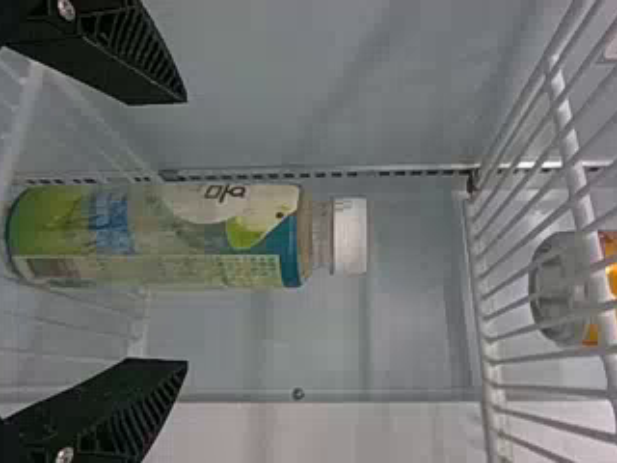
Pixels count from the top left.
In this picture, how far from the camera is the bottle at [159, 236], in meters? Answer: 0.202 meters
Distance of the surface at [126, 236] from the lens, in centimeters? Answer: 20.3 centimeters
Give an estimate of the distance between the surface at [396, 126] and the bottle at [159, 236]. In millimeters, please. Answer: 185 millimeters
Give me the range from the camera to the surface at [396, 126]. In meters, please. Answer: 0.302 meters
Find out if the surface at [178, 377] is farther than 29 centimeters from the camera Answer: no
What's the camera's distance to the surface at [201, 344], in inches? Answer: 14.6 inches
